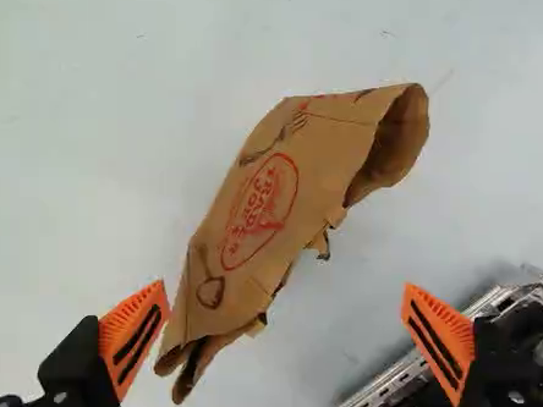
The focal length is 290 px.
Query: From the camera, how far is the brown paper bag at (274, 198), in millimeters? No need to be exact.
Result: Its depth is about 382 millimeters.
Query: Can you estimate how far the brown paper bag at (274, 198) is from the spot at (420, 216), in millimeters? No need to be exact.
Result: Approximately 344 millimeters.
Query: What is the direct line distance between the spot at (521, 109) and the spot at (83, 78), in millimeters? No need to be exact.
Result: Looks like 805 millimeters.
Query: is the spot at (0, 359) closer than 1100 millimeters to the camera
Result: yes
